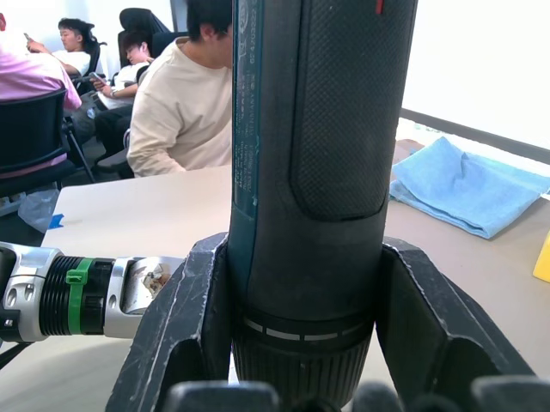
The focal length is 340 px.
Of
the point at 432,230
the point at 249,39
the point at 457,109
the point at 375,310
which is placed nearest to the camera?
the point at 249,39

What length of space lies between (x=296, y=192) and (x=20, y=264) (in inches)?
10.09

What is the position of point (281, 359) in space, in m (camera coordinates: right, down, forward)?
(0.001, 0.035, 0.078)

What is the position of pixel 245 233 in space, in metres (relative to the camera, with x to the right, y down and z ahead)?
(-0.007, 0.006, 0.073)

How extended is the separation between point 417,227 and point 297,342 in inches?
18.39

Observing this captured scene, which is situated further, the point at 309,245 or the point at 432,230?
the point at 432,230

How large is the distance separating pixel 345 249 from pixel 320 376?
0.034 m

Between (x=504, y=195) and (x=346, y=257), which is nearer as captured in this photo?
(x=346, y=257)

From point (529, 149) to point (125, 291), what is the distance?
2.516 feet

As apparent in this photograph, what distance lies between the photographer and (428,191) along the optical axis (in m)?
0.555

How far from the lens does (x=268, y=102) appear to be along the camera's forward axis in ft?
0.203

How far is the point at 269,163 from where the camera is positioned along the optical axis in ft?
0.211

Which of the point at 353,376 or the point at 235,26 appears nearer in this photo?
the point at 235,26

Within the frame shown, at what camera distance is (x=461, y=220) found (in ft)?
1.630

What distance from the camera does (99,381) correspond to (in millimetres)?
281

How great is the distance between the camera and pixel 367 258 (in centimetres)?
7.4

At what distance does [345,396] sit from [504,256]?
0.445 m

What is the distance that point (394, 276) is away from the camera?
0.247 ft

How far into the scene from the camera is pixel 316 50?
5.8 cm

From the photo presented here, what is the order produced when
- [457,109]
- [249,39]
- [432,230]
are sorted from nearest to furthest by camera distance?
[249,39] < [432,230] < [457,109]

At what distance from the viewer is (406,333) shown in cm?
6.8

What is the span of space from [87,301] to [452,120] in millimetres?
855

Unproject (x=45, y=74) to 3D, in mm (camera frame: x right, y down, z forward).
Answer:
(-893, -512, 1277)
